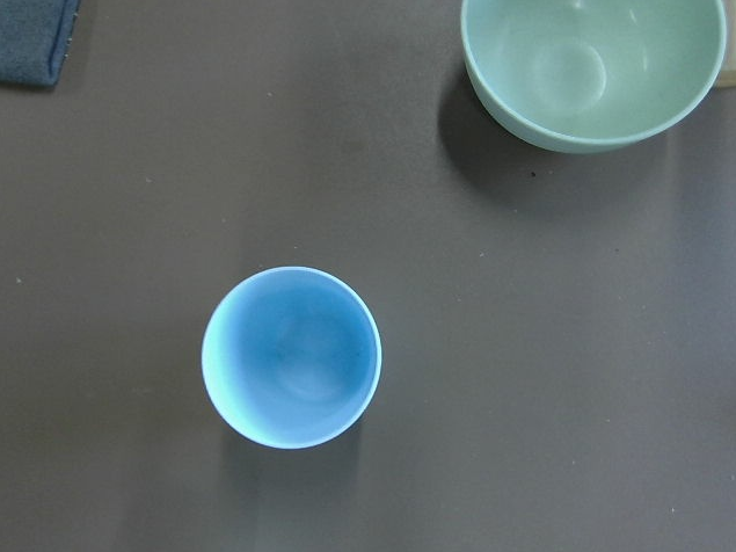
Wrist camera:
Q1. How much distance separates the camera from the spot at pixel column 597, row 496?
A1. about 11.5 in

Q2. Guess how far the spot at pixel column 488, row 444 is from the lens.
A2. about 11.8 in

Q3. What is the depth value of the spot at pixel column 694, row 154?
A3. about 12.5 in

Q4. distance camera the spot at pixel column 719, row 364
A4. about 11.8 in

Q5. distance camera the spot at pixel column 412, row 474
A5. about 11.7 in

Q6. please estimate depth for the spot at pixel column 636, row 53
A6. about 12.2 in

Q7. I need to know: is the spot at pixel column 585, row 327 over 6 in from the camera? Reply YES or NO.
A7. YES

